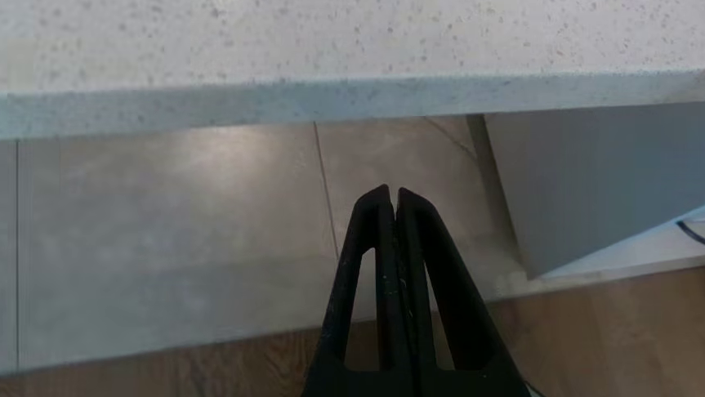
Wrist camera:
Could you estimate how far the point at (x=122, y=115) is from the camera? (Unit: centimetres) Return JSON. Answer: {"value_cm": 24.0}
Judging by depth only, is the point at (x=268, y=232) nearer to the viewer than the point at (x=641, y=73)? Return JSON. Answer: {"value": false}
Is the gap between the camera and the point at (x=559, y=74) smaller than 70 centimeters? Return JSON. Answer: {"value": true}
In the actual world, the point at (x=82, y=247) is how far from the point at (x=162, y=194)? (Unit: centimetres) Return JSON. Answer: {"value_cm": 18.2}
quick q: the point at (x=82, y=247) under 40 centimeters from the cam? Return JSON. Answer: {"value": false}
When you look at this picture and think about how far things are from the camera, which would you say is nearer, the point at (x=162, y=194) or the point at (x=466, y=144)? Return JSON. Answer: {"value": "point at (x=162, y=194)"}
